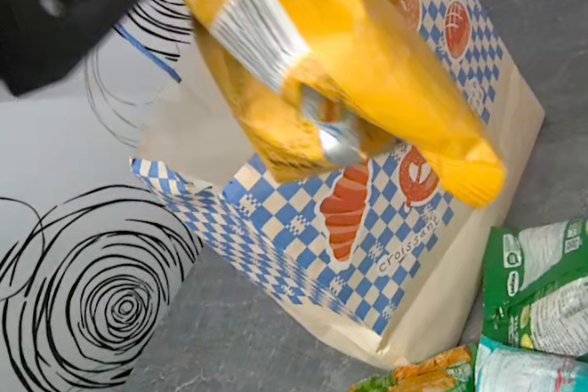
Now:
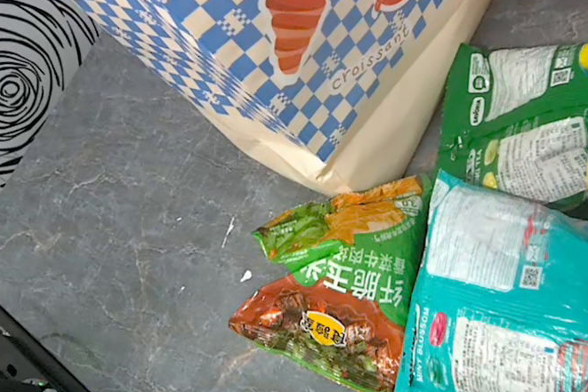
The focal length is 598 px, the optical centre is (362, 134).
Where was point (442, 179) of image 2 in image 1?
[484, 344]
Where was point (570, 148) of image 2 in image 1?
[587, 304]
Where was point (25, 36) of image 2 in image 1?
[140, 260]
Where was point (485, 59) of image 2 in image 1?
[514, 237]
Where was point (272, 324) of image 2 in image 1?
out of view
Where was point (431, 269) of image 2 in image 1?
out of view
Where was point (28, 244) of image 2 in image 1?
out of view
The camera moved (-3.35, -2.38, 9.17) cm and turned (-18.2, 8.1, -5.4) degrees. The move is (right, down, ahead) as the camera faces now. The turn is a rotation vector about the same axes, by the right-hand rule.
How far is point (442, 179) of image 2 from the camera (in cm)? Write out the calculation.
Same point in image 1: (484, 344)
Lens distortion: small, but non-square pixels can throw off triangulation
Depth ≈ 38.9 cm
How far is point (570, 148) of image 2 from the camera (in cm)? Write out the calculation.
Same point in image 1: (587, 304)
Lens distortion: small, but non-square pixels can throw off triangulation
Depth ≈ 35.7 cm
